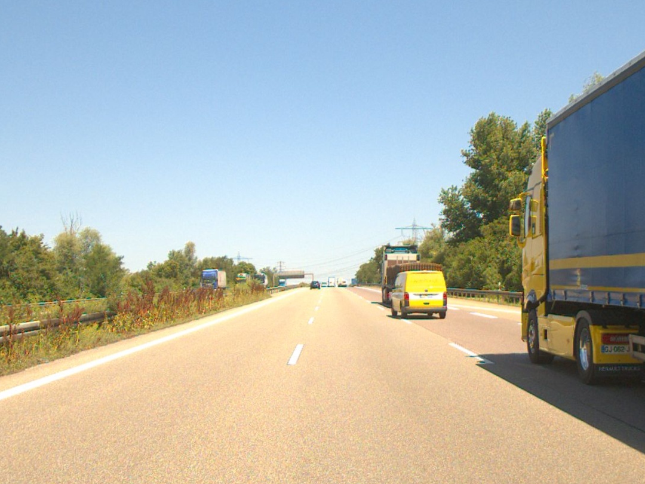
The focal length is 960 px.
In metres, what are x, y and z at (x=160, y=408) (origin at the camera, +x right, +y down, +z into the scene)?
(-1.98, 1.93, 11.73)

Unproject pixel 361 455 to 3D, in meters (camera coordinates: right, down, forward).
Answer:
(0.34, 1.78, 8.41)

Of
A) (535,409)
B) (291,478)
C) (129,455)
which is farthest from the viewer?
(535,409)

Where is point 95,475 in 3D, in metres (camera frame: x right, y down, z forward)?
(-1.80, 1.76, 7.60)

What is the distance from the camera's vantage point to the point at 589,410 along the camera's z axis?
1096cm

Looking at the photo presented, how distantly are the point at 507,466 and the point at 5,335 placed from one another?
1304 cm

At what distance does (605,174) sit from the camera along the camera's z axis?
13359 millimetres

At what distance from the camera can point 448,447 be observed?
8693 millimetres

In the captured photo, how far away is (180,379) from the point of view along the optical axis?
15.3 m

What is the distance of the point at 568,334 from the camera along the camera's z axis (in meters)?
15.5

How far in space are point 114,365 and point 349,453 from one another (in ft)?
33.8

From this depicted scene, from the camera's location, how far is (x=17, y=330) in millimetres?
18643

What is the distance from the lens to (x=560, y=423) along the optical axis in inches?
394

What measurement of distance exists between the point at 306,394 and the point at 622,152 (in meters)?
5.16

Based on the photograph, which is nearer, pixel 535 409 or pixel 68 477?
pixel 68 477

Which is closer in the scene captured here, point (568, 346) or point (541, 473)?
point (541, 473)

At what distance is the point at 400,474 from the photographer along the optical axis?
753 centimetres

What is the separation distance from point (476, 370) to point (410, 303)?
73.9 ft

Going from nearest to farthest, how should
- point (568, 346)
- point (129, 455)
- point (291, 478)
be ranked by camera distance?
point (291, 478)
point (129, 455)
point (568, 346)

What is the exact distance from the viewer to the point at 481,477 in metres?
7.33

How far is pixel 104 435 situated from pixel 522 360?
10190 mm

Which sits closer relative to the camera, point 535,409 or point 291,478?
point 291,478

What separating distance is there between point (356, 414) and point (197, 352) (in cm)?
1013
